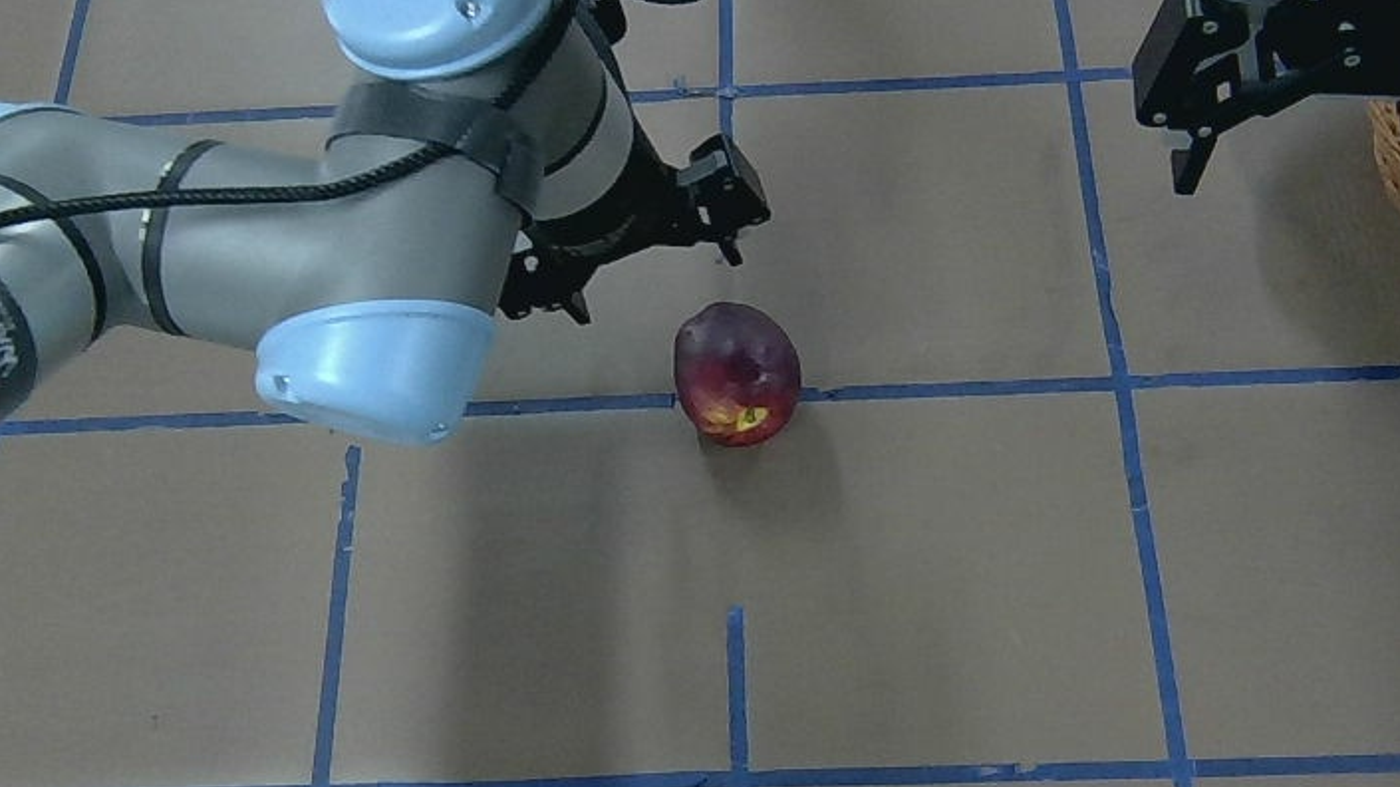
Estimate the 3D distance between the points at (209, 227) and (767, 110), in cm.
55.9
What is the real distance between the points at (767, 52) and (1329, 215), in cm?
39.6
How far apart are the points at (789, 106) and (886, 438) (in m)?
0.263
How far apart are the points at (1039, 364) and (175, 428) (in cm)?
55.8
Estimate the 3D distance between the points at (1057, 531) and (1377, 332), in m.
0.248
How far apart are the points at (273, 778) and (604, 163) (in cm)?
42.8
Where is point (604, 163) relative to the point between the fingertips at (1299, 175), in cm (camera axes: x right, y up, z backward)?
-28.1, 1.3, -4.5
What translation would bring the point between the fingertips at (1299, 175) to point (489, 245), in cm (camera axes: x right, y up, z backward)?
-31.6, -3.5, 5.5
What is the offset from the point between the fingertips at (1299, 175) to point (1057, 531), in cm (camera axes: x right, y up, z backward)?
-2.5, -16.5, -28.2
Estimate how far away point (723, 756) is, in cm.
79.1
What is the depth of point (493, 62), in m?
0.495
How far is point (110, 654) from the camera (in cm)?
83.5
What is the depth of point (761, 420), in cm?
84.0
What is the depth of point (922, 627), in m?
0.817
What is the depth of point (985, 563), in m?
0.832
